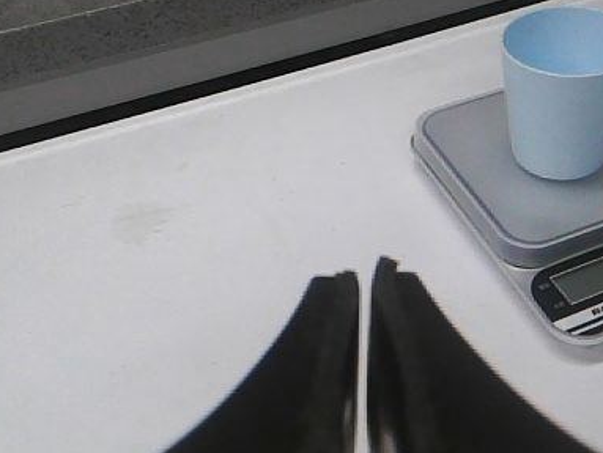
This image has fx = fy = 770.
estimated 3D distance, the scale at <595, 213> to pixel <142, 315>: 26.8 centimetres
the scale at <595, 213> z-depth: 42.9 centimetres
distance pixel <451, 414> to pixel <52, 197>: 52.0 centimetres
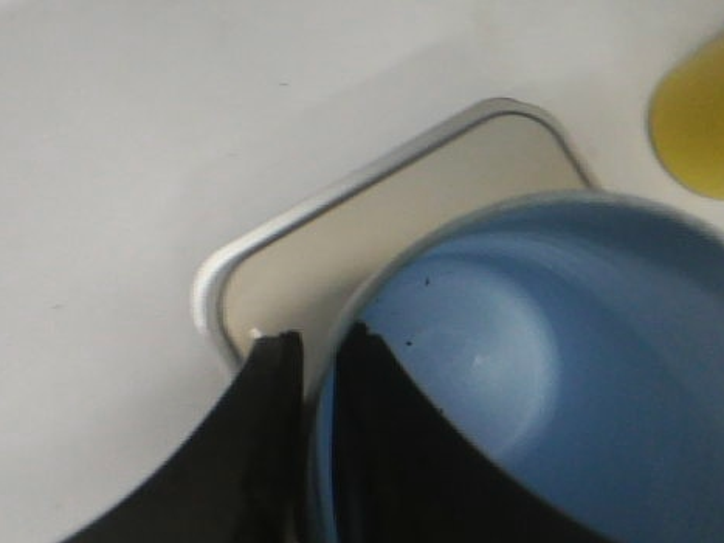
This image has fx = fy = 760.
estimated 3D distance, pixel <237, 17> to the cup at <566, 388>: 19.3 centimetres
the cup at <566, 388> z-depth: 18.8 centimetres
distance pixel <53, 342> to the scale at <410, 210>: 13.6 centimetres
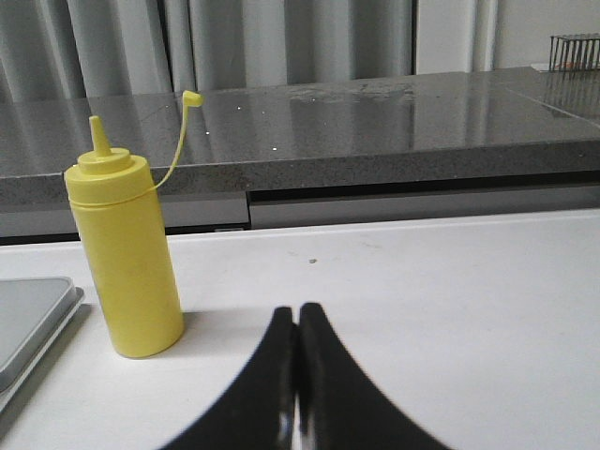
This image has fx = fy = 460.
estimated 3D distance, the bottle at <125, 254> to pixel <173, 334>: 9.5 centimetres
the bottle at <125, 254> z-depth: 35.4 centimetres
distance pixel <591, 332> to pixel <146, 253>: 36.9 centimetres
